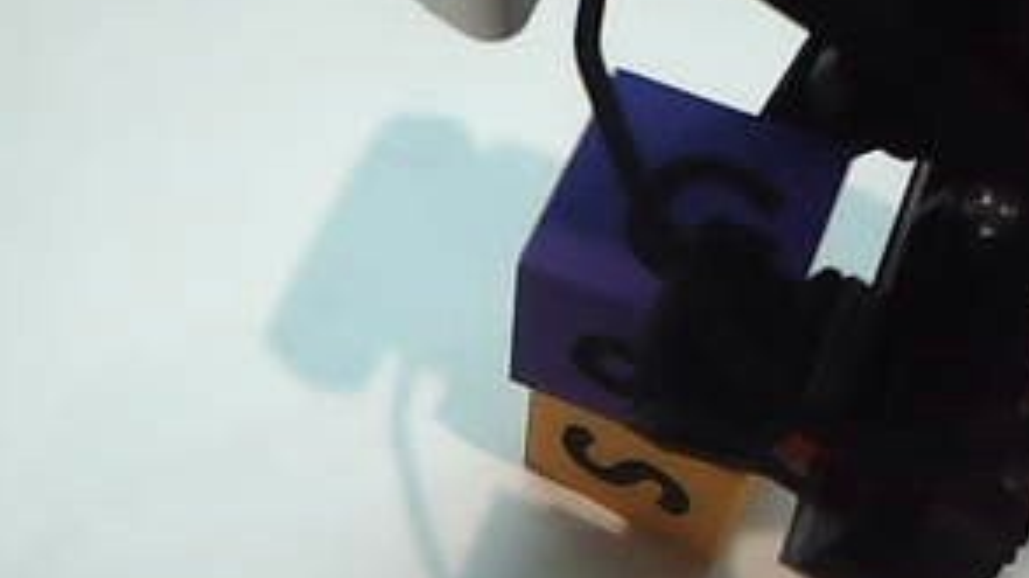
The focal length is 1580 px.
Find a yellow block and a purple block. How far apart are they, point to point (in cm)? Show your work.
Yellow block: pixel (677, 499), depth: about 35.5 cm
Purple block: pixel (582, 289), depth: about 30.1 cm
Difference across the image: about 5.8 cm
Depth difference = 35.5 - 30.1 = 5.4 cm
Distance = sqrt(difference across the image^2 + depth difference^2) = sqrt(5.8^2 + 5.4^2) = 7.9 cm
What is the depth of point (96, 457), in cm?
39.0
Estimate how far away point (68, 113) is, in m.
0.447
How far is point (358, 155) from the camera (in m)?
0.437
